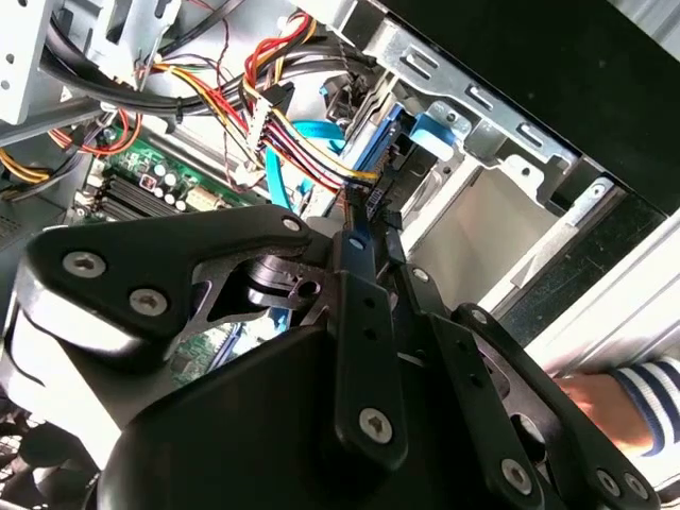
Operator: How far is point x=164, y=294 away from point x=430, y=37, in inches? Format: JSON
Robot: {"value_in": 4.2}
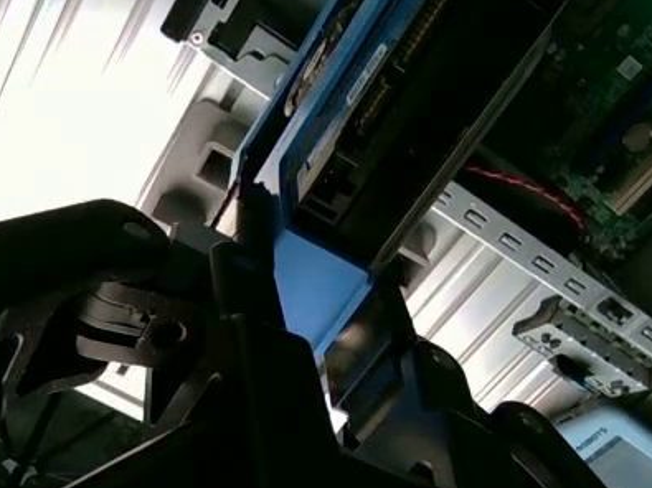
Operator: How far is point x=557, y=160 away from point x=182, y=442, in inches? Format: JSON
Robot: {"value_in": 17.4}
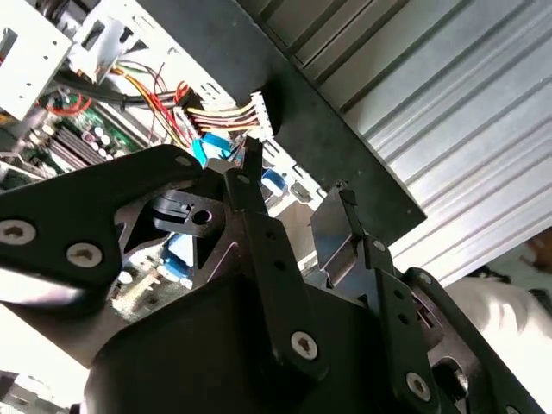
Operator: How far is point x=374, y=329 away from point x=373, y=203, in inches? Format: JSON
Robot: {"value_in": 5.5}
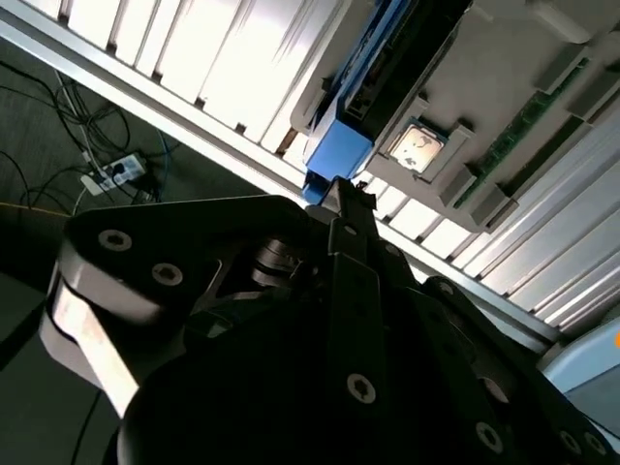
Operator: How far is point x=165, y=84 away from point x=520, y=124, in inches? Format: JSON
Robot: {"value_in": 11.3}
